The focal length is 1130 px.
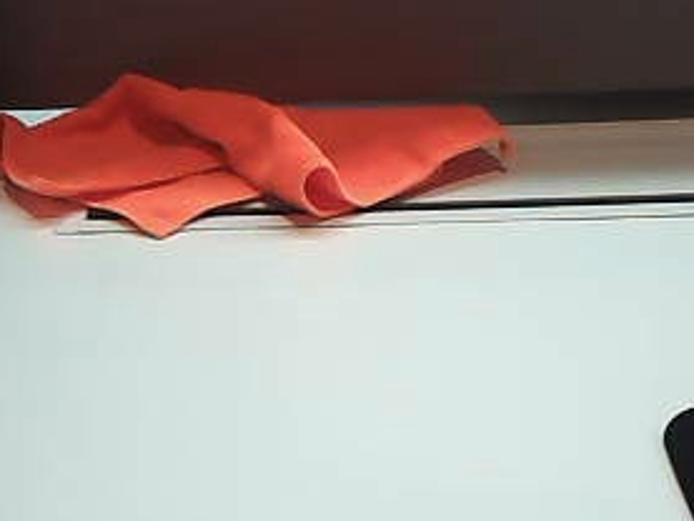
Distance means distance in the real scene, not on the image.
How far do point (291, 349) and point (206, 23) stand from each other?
290mm

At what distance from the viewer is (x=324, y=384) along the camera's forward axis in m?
0.45

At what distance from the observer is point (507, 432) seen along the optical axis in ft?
1.36

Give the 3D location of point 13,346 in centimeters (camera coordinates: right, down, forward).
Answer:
(-14.3, 3.7, 48.9)

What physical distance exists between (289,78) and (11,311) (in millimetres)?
264

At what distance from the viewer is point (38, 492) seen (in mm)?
393

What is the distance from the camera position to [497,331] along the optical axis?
0.48 metres

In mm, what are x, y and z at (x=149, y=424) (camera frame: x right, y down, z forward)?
(-75, 62, 430)

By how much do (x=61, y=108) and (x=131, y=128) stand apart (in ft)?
0.21

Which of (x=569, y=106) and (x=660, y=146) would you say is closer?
(x=660, y=146)

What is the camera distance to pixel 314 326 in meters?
0.49

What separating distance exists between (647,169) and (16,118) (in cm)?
36.9

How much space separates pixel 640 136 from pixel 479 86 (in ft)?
0.34

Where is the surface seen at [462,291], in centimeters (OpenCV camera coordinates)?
(5.3, 1.4, 51.9)

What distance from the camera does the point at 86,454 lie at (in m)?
0.41

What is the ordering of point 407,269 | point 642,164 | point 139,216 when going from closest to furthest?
point 407,269, point 139,216, point 642,164

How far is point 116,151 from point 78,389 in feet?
0.81

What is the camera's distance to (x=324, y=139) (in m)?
0.67

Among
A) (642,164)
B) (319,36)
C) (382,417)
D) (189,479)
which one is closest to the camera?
(189,479)

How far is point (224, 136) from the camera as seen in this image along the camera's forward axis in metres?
0.65

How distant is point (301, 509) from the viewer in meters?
0.38

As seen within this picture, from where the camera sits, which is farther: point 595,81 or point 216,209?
point 595,81

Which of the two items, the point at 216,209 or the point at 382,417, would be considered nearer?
the point at 382,417
